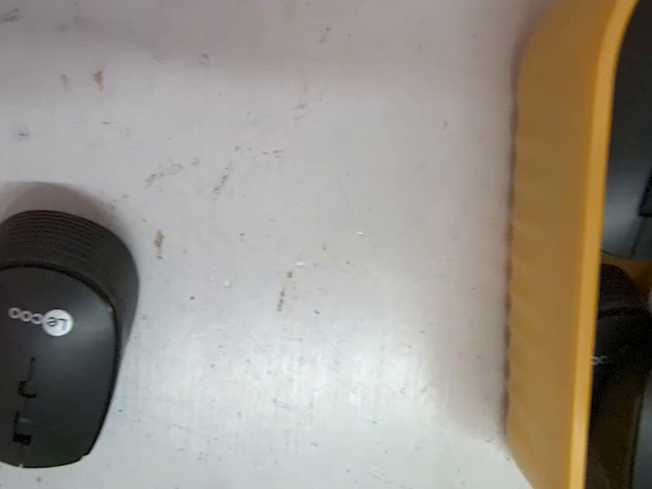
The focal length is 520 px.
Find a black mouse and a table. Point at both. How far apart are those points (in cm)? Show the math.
Black mouse: at (43, 348), depth ≈ 18.4 cm
Table: at (300, 145), depth ≈ 21.3 cm
Gap across the image ≈ 11.6 cm
Depth gap = 21.3 − 18.4 = 2.9 cm
Total distance = √(gap across the image² + depth gap²) = √(11.6² + 2.9²) = 12.0 cm
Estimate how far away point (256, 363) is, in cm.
23.0
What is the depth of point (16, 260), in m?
0.178
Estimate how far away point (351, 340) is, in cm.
23.5
